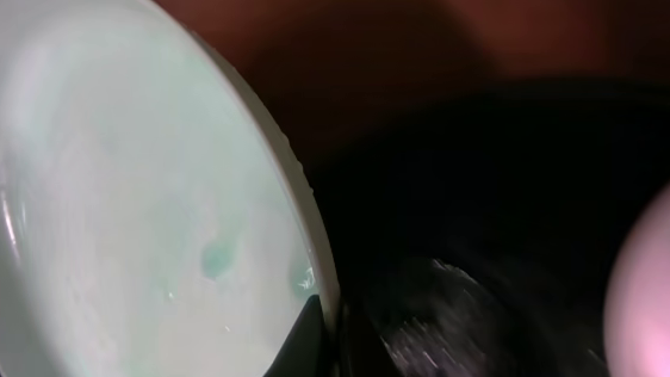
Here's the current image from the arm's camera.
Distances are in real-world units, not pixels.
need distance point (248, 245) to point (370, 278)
0.117 m
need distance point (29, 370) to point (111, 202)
0.077 m
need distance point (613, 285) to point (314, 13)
0.224 m
